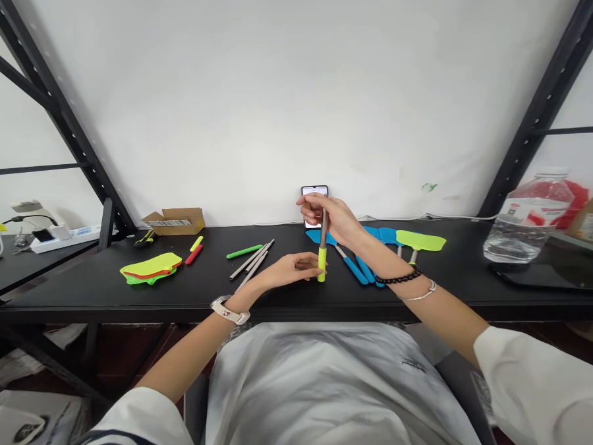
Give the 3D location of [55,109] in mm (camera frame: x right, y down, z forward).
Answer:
(-592, -366, 463)

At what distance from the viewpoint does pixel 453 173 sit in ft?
2.111

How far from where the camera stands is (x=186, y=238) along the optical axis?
600 millimetres

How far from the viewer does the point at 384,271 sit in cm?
29.0

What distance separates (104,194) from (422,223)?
0.994m

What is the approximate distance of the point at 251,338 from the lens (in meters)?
0.420

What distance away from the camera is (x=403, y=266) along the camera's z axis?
0.935 ft

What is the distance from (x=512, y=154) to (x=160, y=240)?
1011 millimetres

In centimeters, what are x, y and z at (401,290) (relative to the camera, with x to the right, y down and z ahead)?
(13.4, 11.8, 28.7)

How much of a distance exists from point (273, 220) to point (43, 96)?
2.271ft

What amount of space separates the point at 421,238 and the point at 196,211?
0.641 meters

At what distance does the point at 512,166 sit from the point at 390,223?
347mm

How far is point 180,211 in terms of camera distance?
645mm

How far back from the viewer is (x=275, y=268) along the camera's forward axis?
1.065ft

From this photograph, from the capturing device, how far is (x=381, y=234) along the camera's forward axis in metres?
0.571

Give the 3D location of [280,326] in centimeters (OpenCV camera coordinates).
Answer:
(-4.0, 31.1, 47.3)

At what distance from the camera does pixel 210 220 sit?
2.262ft

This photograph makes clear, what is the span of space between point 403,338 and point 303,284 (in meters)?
0.268
